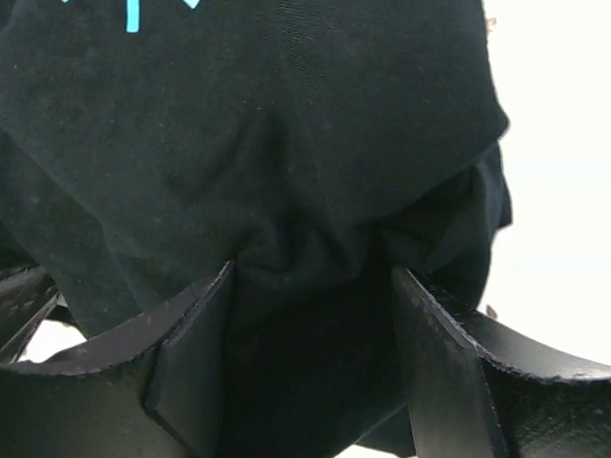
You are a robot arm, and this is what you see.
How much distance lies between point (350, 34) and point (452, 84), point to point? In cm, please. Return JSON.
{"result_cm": 2.9}
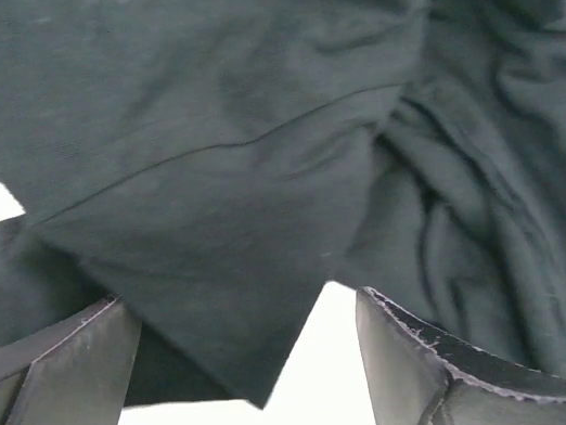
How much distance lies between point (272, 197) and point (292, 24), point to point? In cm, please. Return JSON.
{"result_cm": 6.6}
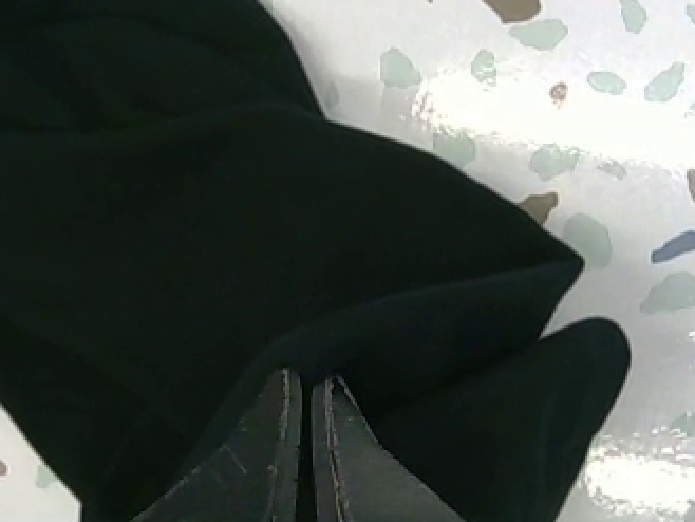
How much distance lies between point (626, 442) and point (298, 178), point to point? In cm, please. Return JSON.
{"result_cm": 13.5}
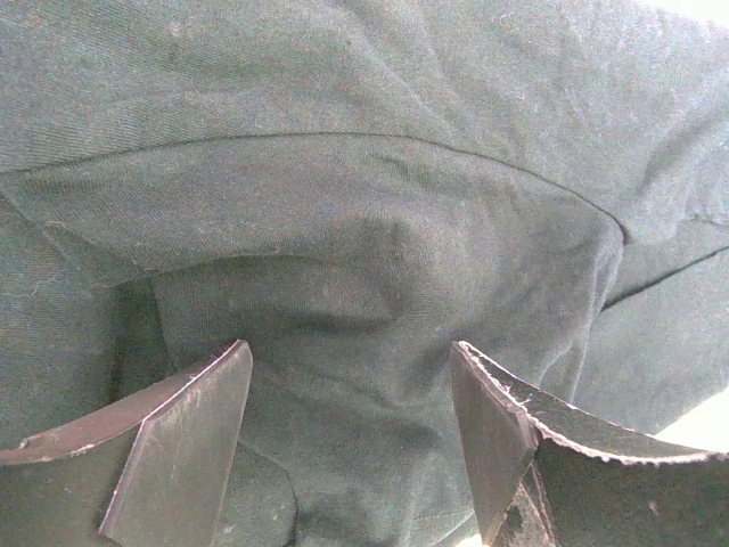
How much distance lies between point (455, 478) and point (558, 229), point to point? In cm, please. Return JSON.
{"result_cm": 12.9}
